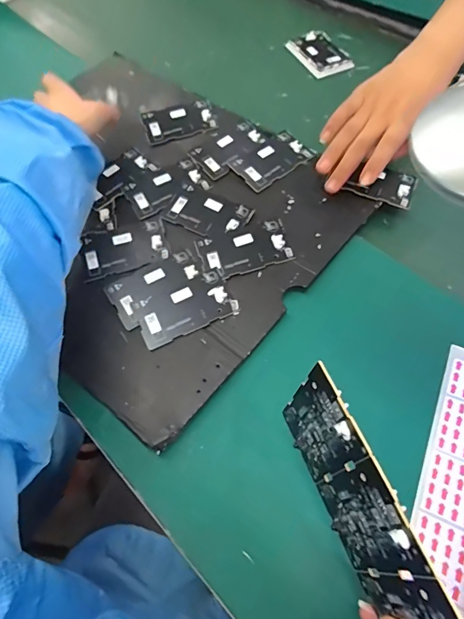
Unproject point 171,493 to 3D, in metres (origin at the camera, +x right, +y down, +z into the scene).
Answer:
(-0.051, 0.156, 0.333)

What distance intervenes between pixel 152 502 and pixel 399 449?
8.50 inches

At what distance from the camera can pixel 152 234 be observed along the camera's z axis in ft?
1.48

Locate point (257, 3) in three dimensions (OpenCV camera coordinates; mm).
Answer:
(47, -575, 740)

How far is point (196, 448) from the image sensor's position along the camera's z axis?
13.73 inches

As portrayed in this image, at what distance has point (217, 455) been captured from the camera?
0.34 meters

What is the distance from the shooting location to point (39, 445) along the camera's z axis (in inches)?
9.53

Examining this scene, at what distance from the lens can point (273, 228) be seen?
0.44 meters

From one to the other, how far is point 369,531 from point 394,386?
166mm

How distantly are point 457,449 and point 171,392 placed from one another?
25.1 centimetres

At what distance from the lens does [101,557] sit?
444 mm

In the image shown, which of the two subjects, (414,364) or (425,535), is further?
(414,364)

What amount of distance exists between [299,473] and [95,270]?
292 millimetres

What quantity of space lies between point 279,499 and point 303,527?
0.03 m

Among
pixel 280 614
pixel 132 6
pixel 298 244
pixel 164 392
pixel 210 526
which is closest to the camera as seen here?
pixel 280 614

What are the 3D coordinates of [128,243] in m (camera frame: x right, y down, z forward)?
(-0.117, -0.075, 0.446)

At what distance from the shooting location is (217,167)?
50.1cm

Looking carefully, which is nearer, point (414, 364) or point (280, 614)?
point (280, 614)

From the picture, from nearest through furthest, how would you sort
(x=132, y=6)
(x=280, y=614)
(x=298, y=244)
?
(x=280, y=614)
(x=298, y=244)
(x=132, y=6)

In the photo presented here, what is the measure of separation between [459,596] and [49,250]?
405mm

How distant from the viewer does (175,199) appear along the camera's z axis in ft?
1.55

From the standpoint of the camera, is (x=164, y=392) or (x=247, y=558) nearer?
(x=247, y=558)

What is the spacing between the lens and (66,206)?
0.35m
